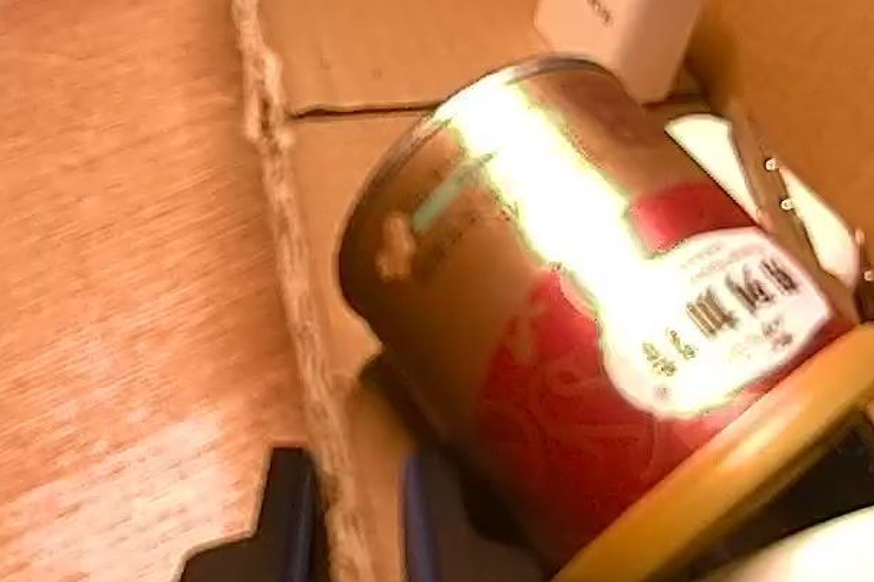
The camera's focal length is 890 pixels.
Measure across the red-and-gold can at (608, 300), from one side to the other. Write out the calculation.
True size ≈ 4.7 cm
Opposite edges: (442, 433), (734, 200)
Apparent size = √((734 - 442)² + (433 - 200)²) = 374 px
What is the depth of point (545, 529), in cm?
9.9
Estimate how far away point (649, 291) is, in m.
0.095
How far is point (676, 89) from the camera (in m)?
0.202
